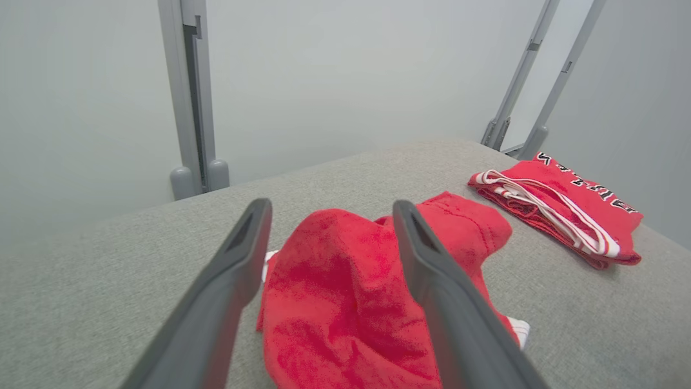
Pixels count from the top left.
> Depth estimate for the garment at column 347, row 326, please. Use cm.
17.2 centimeters
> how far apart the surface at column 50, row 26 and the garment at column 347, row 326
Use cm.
52.0 centimeters
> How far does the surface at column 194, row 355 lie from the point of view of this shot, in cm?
5.8 centimeters
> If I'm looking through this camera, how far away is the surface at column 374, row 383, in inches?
5.9 inches
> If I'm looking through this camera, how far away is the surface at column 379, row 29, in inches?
26.2 inches
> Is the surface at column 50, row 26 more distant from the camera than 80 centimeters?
no
